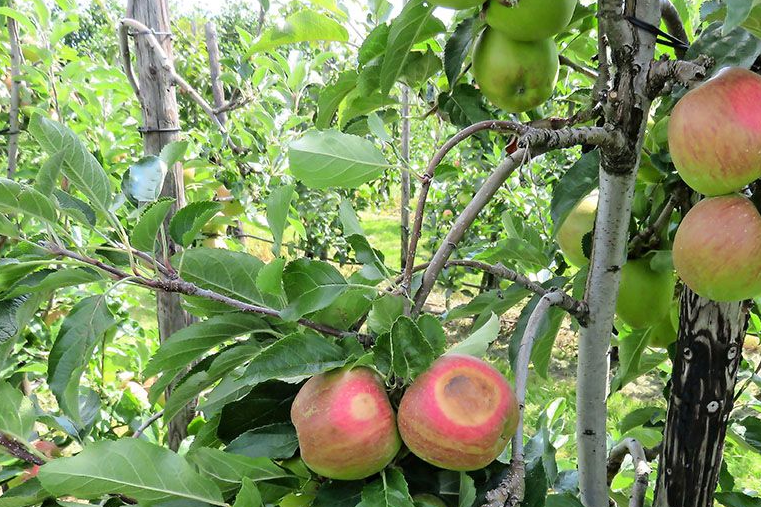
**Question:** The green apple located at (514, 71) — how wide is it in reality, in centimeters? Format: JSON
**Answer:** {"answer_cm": 6.1}

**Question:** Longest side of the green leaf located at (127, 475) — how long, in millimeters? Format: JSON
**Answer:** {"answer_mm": 100}

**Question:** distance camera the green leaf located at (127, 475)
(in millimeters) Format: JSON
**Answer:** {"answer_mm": 498}

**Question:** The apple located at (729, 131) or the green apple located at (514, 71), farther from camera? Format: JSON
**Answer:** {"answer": "green apple"}

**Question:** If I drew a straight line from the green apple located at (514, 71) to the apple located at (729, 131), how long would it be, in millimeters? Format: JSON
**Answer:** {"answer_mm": 173}

